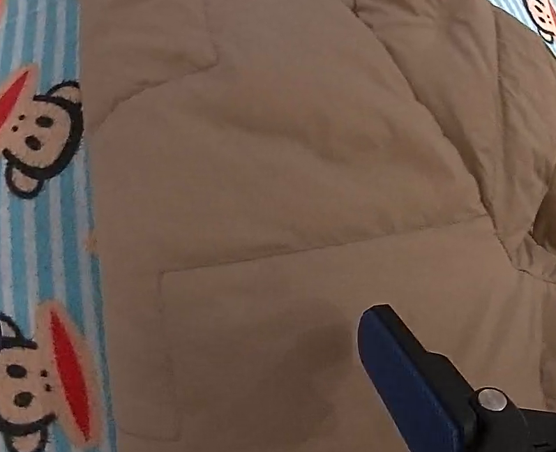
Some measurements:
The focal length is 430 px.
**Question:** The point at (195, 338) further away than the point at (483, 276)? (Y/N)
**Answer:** N

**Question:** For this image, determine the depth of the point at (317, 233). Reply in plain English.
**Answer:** In camera coordinates, the point at (317, 233) has a depth of 14.5 cm.

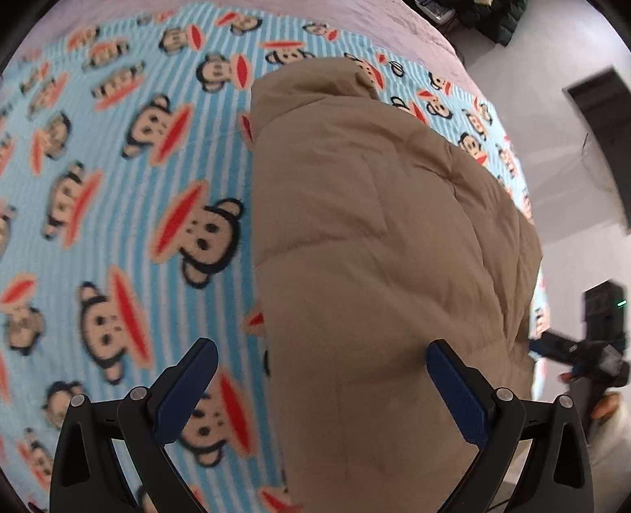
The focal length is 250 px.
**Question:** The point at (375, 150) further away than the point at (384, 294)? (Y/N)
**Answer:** Y

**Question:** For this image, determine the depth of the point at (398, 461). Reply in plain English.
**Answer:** In camera coordinates, the point at (398, 461) has a depth of 9.8 cm.

